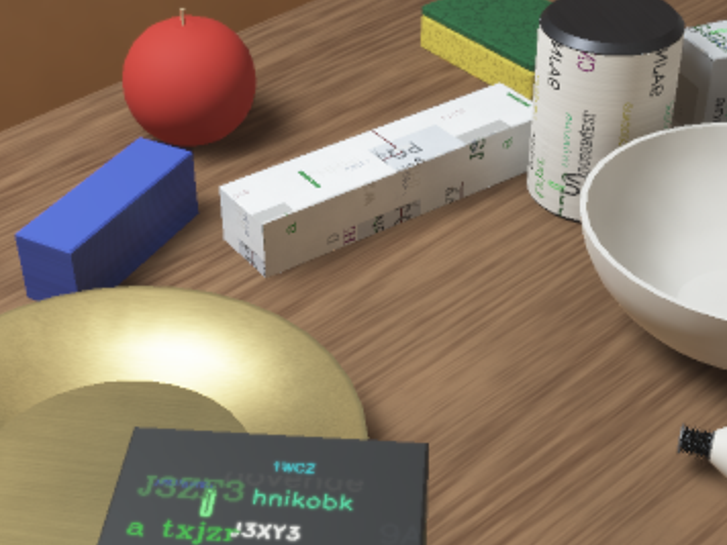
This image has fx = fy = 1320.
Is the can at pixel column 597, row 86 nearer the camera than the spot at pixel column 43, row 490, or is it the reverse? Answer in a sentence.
Of the can at pixel column 597, row 86 and the spot at pixel column 43, row 490, the one in front from the camera's view is the spot at pixel column 43, row 490.
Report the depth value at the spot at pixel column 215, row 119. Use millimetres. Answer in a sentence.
In this image, the depth of the spot at pixel column 215, row 119 is roughly 776mm.
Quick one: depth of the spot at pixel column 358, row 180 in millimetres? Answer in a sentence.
The scene depth at the spot at pixel column 358, row 180 is 709mm.
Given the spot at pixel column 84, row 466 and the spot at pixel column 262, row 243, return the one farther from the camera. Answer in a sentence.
Seen from the camera, of the spot at pixel column 84, row 466 and the spot at pixel column 262, row 243 the further one is the spot at pixel column 262, row 243.
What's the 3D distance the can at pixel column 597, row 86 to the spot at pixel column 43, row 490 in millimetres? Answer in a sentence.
The distance separating the can at pixel column 597, row 86 and the spot at pixel column 43, row 490 is roughly 340mm.
